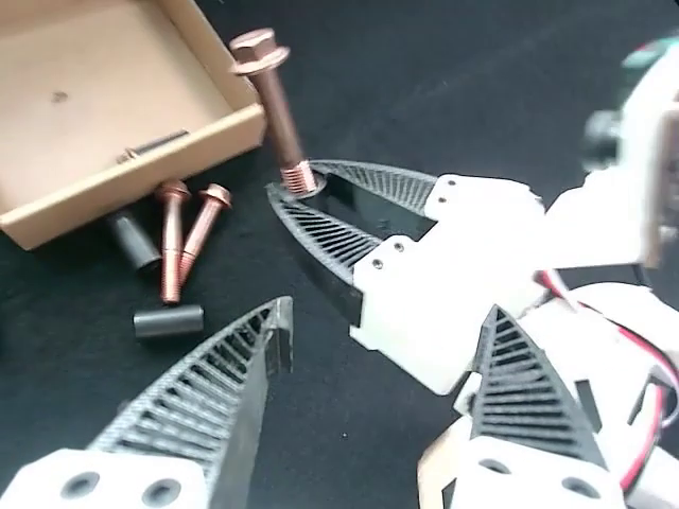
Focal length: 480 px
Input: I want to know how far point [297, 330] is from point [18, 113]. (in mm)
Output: 215 mm.
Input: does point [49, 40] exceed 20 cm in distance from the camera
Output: Yes.
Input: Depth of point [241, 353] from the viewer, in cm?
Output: 10.8 cm.
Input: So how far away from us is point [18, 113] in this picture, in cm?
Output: 29.4 cm.
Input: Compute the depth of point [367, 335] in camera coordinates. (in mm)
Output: 164 mm.
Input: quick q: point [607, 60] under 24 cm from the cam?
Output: No.
